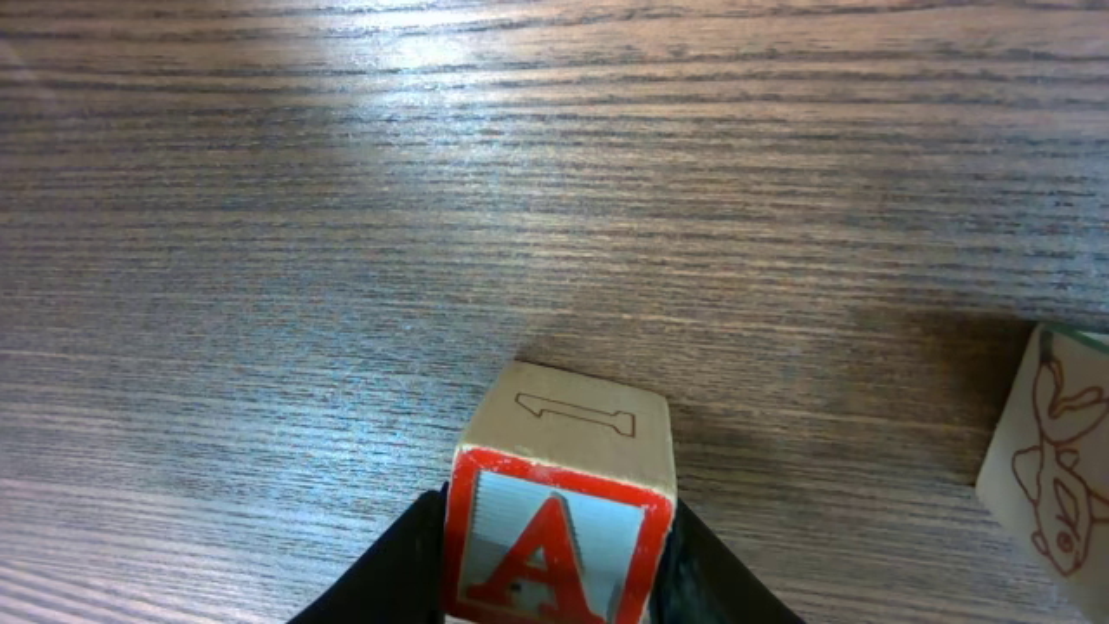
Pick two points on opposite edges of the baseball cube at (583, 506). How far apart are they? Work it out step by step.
True size ~ 3.0 cm
Edge pixels: (452, 484), (672, 522)
Size in the image = sqrt((672 - 452)**2 + (522 - 484)**2) = 223 px
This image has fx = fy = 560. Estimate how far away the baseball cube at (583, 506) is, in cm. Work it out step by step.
Distance = focal length * true size / size in the image = 560 * 3.0 / 223 = 7.5 cm
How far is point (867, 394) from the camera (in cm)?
9.1
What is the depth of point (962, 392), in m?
0.088
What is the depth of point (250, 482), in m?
0.123
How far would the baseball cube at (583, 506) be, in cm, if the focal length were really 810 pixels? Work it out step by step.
Distance = focal length * true size / size in the image = 810 * 3.0 / 223 = 10.9 cm
